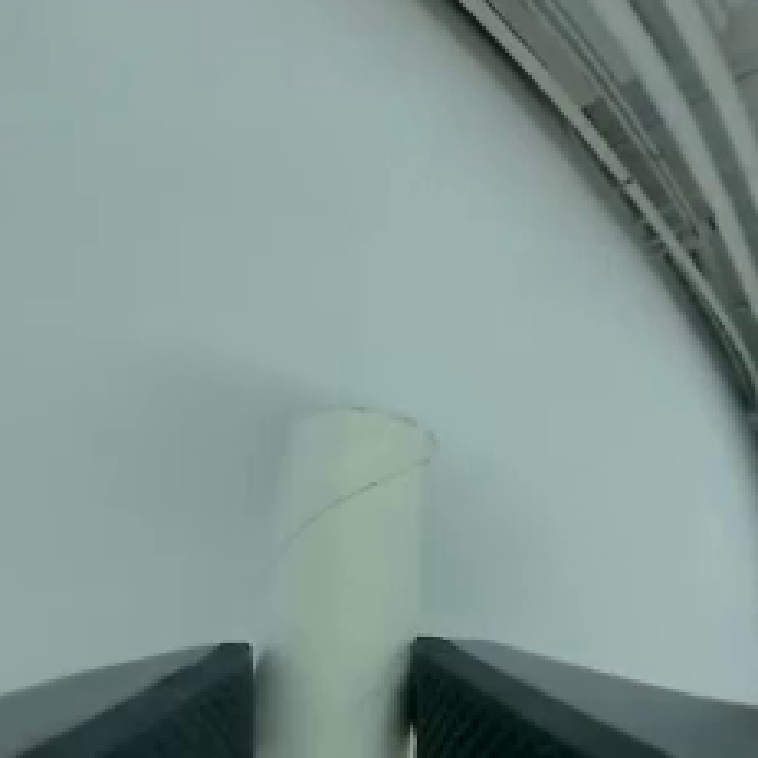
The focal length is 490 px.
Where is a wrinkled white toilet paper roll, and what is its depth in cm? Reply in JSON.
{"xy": [333, 664], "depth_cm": 11.0}
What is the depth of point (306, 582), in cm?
11.5
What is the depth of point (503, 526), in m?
0.53
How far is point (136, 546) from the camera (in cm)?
27.6
